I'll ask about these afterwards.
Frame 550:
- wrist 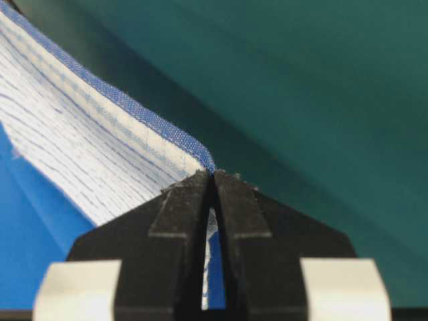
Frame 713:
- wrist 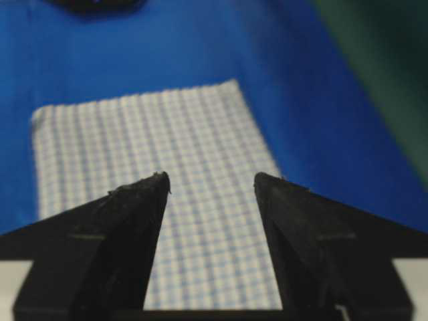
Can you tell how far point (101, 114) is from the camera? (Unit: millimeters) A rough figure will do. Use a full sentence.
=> As far as I can tell, point (101, 114) is 545 millimeters from the camera.
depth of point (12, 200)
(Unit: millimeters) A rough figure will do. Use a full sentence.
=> Point (12, 200) is at a depth of 460 millimeters.
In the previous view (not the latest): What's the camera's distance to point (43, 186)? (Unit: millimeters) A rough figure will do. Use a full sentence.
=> Relative to the camera, point (43, 186) sits at a depth of 521 millimeters.
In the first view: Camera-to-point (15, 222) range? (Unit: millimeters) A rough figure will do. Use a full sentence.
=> Measured from the camera, point (15, 222) is 486 millimeters away.
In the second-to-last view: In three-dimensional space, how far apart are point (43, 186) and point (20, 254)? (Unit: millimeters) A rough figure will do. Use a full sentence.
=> The real-world distance between point (43, 186) and point (20, 254) is approximately 92 millimeters.
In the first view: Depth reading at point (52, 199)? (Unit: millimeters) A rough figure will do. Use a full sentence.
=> The camera is separated from point (52, 199) by 509 millimeters.
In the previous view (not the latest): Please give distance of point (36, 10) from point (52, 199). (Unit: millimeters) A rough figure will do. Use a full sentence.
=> A string stretched from point (36, 10) to point (52, 199) would measure 373 millimeters.
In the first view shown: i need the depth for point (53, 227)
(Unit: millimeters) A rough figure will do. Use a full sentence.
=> The distance between the lens and point (53, 227) is 484 millimeters.
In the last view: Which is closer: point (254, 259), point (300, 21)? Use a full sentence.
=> From the camera's viewpoint, the closer of point (254, 259) and point (300, 21) is point (254, 259).
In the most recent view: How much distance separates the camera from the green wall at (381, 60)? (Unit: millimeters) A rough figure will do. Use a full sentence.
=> The camera sees the green wall at (381, 60) at a depth of 583 millimeters.
